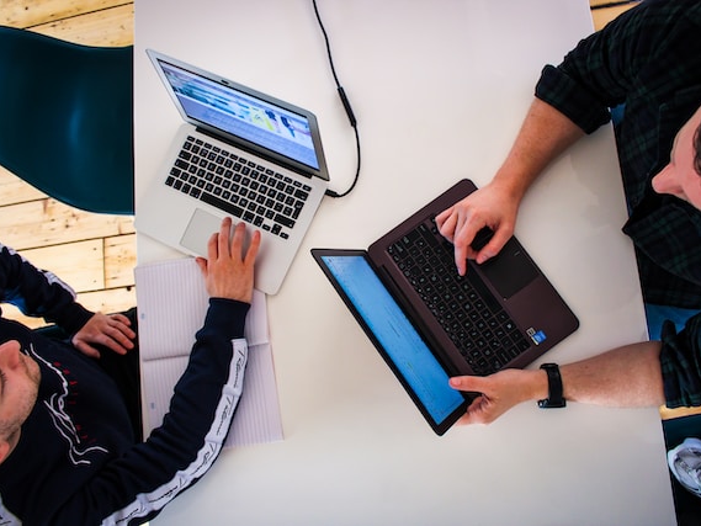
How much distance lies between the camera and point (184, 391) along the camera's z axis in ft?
3.03

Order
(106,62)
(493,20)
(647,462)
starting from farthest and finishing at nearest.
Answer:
(106,62)
(493,20)
(647,462)

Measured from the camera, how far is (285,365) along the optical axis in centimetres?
98

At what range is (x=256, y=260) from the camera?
1.01 m

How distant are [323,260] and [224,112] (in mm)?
344

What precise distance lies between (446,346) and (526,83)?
1.75ft

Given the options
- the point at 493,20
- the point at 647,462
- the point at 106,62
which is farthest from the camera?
the point at 106,62

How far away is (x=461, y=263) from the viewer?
36.7 inches

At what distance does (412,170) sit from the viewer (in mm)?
1015

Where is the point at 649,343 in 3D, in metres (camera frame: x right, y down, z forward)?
(0.50, 0.13, 0.88)

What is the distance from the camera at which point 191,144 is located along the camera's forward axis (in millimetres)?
1070

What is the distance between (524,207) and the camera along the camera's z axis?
3.20ft

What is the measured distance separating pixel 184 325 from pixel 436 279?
0.49 meters

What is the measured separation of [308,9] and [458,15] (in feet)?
1.01

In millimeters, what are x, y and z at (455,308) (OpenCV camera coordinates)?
(187, 81, 935)

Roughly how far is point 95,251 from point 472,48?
1.45 metres

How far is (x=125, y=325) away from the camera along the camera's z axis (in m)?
1.18

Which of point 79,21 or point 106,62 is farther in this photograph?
point 79,21

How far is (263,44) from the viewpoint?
3.58ft

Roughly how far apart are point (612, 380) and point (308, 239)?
583 mm

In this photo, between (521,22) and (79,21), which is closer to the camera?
(521,22)

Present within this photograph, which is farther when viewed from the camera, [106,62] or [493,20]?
[106,62]

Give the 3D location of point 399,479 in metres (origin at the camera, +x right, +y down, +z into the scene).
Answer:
(0.09, 0.38, 0.93)
